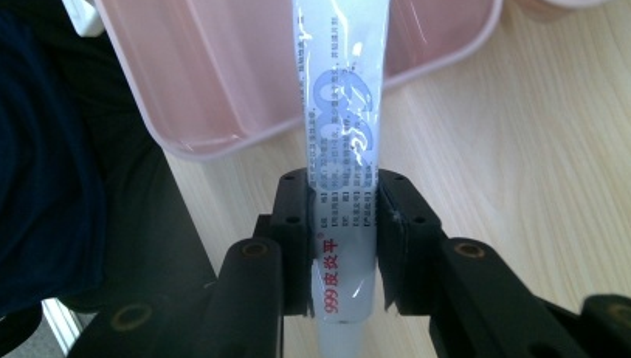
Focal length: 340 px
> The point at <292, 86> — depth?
266 mm
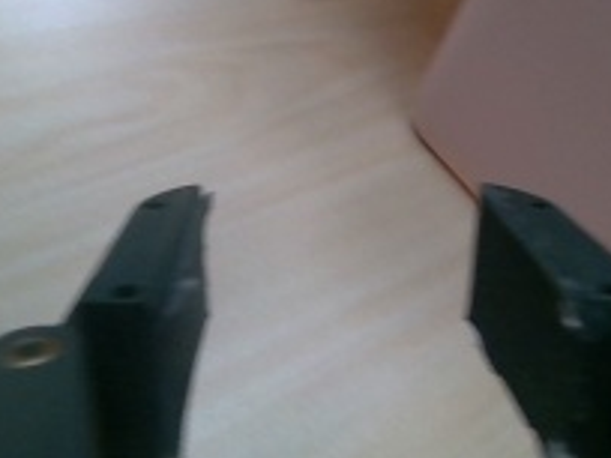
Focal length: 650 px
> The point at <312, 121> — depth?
246 mm
